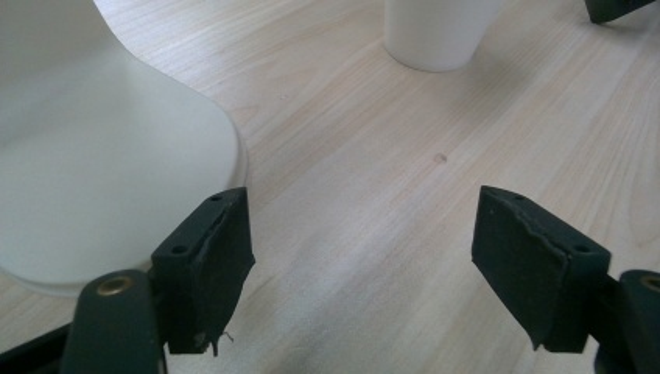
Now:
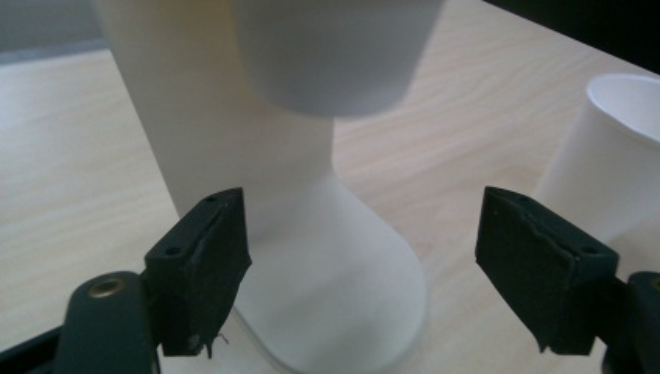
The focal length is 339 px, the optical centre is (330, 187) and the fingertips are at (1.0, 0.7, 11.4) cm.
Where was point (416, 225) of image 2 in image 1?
[242, 88]
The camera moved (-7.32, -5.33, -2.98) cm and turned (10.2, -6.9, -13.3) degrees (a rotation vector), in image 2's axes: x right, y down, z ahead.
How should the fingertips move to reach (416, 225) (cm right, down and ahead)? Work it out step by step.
Same point in image 1: (242, 88)
Lens distortion: small
With the camera's turn undone = (242, 88) rotated by (-10.2, 6.9, 13.3) degrees = (303, 140)
Shift in x = 303 − 416 = -113 px
Pixels from centre = 303 − 330 = -27 px
Depth = (focal length × move right − pixels from centre × move ahead) / shift = (339 × (-7.32) − (-27) × (-2.98)) / (-113) = (-2481.48 − 80.46) / (-113) = -2561.94 / (-113) = 22.7 cm
Right of the camera = (x − centre x) × depth / focal length = (416 − 330) × 22.7 / 339 = 5.8 cm
Down from the camera = (y − centre y) × depth / focal length = (225 − 187) × 22.7 / 339 = 2.5 cm
From the fingertips = (right, down, depth) − fingertips = (5.8, 2.5, 22.7) − (1.0, 0.7, 11.4) = (4.8, 1.8, 11.3) cm
Between the fingers? no
